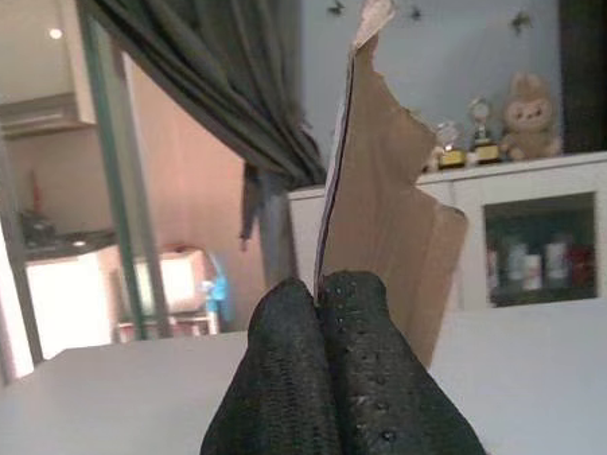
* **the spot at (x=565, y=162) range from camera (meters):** 1.110
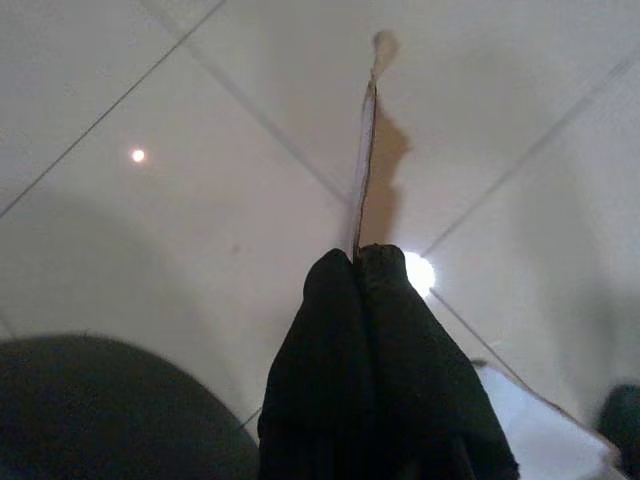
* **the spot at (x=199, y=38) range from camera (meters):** 0.654
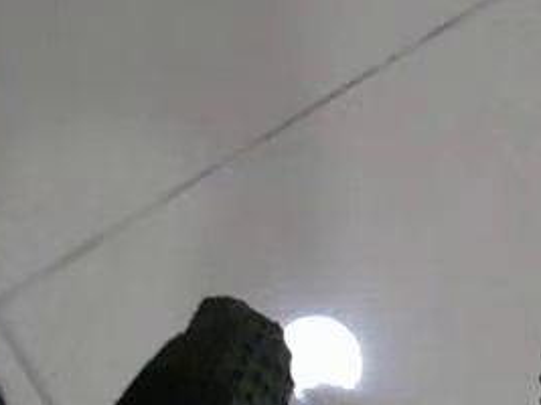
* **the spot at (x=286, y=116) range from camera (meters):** 0.675
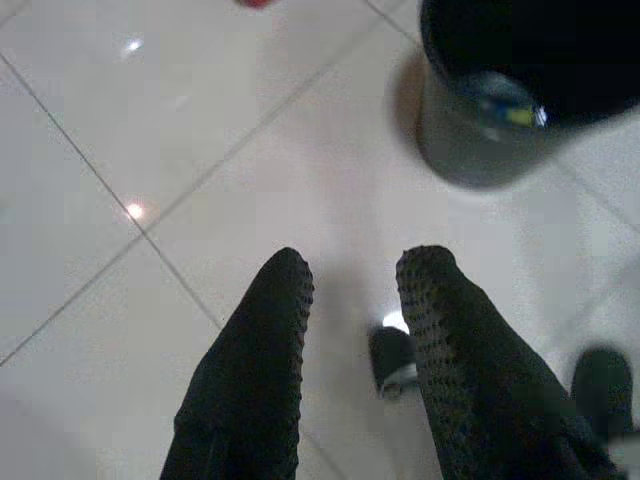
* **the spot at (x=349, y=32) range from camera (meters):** 0.637
